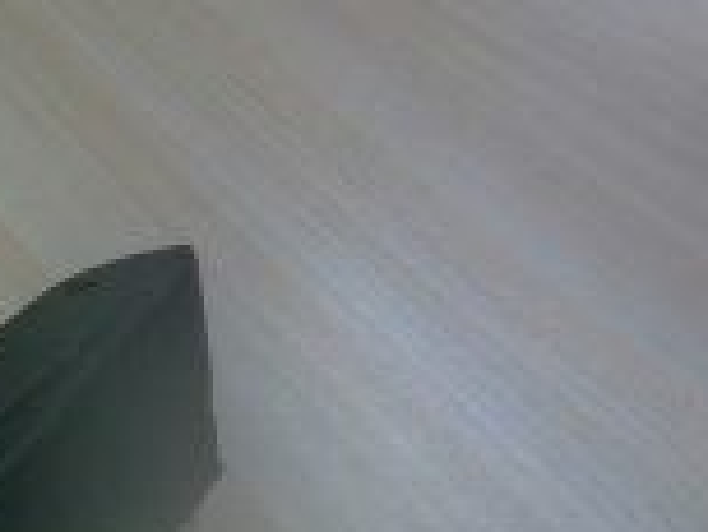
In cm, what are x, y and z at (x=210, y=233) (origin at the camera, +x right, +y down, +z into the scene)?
(-2.4, -0.6, 18.7)

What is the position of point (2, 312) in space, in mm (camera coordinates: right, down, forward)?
(-57, 7, 185)

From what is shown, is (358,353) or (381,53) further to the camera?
(381,53)

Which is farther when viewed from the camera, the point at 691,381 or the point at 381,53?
the point at 381,53

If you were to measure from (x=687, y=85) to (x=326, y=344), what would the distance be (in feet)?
0.282

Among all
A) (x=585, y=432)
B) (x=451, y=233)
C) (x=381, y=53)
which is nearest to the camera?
(x=585, y=432)

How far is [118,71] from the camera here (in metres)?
0.212

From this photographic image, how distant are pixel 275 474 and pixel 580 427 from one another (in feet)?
0.155

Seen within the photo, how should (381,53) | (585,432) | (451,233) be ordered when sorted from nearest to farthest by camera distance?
(585,432), (451,233), (381,53)

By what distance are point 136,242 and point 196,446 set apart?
0.320ft

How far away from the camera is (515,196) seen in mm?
180

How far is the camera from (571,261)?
171mm

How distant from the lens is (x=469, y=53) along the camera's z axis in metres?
0.201

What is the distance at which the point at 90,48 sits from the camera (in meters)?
0.217

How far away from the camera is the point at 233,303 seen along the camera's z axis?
0.178m

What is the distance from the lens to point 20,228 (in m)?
0.194

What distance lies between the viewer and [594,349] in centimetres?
16.2

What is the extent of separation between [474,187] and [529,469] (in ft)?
0.180

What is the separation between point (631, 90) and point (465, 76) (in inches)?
1.30

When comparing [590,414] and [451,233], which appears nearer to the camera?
[590,414]

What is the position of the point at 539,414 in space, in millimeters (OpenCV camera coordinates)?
(29, 23, 157)

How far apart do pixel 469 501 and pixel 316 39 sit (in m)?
0.103

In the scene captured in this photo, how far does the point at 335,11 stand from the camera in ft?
0.699
